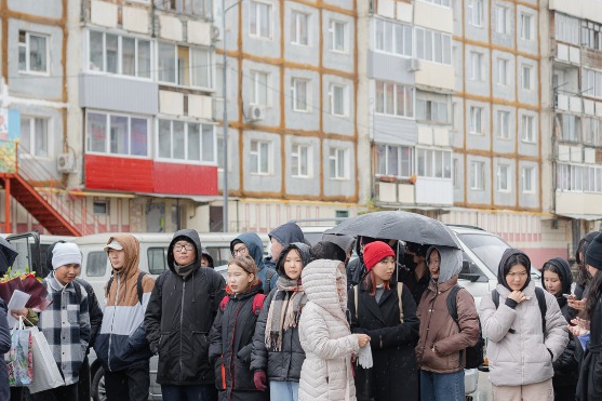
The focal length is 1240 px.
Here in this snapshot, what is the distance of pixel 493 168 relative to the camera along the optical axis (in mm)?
62388

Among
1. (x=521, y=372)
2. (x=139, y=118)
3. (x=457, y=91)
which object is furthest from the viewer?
(x=457, y=91)

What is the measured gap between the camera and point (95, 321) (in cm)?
1116

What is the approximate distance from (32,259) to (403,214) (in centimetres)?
1006

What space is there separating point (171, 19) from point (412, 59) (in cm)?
1440

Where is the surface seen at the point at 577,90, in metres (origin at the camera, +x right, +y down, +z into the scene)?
(15.16, -6.05, 67.68)

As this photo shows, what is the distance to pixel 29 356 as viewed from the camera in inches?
399

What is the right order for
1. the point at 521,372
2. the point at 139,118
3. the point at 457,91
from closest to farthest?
1. the point at 521,372
2. the point at 139,118
3. the point at 457,91

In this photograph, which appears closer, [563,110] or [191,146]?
[191,146]

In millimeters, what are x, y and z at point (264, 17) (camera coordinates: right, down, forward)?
(-1398, -7048, 48591)

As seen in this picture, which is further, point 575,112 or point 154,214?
point 575,112

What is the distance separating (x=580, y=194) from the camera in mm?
67320

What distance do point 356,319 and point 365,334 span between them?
39 centimetres

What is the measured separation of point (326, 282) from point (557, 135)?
193 feet

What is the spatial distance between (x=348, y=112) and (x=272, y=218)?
7.03 metres

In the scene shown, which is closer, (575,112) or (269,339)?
(269,339)

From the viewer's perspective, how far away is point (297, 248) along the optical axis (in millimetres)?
9497

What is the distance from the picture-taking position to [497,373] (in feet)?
30.7

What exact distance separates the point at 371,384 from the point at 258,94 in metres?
39.3

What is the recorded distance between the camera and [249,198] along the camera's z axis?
47.4 m

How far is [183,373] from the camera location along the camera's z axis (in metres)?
10.2

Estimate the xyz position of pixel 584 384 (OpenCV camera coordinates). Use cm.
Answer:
(192, 124, 828)

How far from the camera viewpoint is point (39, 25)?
4056cm
